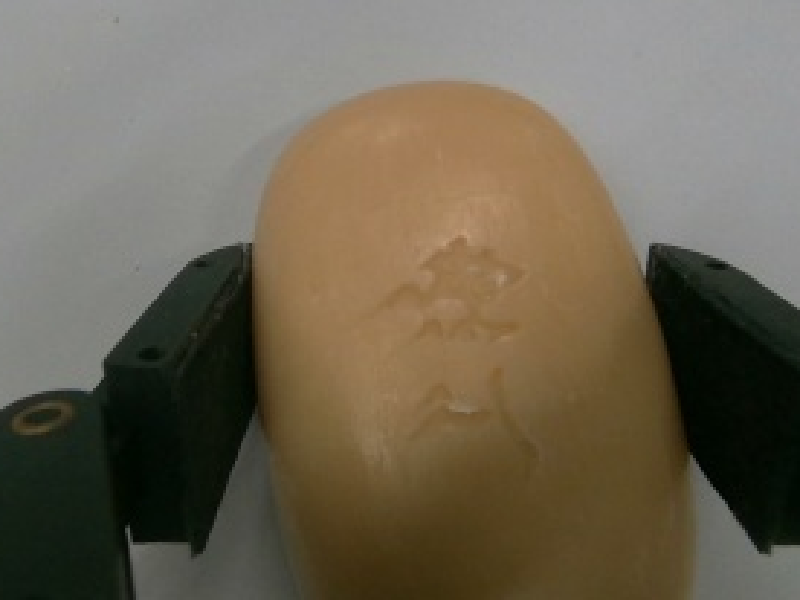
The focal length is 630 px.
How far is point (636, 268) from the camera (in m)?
0.083
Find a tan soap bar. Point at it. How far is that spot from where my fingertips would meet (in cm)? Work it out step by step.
Where the fingertips would meet: at (439, 294), depth ~ 11.4 cm
Tan soap bar: at (473, 413), depth ~ 7.1 cm
Ahead = object depth - fingertip depth = 7.1 - 11.4 = -4.3 cm
Right of the fingertips ~ 0.0 cm
Down from the fingertips ~ 1.1 cm
Distance = sqrt(ahead**2 + right**2 + down**2) = sqrt((-4.3)**2 + 0.0**2 + 1.1**2) = 4.4 cm
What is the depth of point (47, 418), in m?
0.065
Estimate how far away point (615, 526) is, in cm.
7.1
